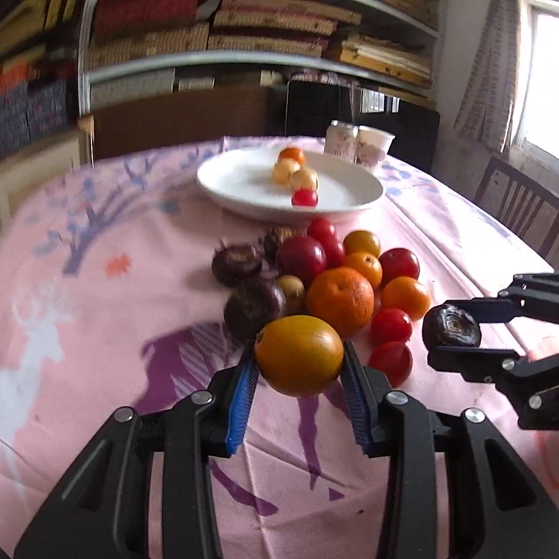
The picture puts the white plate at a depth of 36.3 cm.
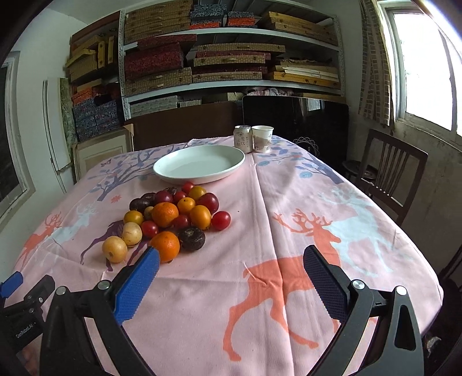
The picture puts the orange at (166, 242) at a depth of 21.9 cm.
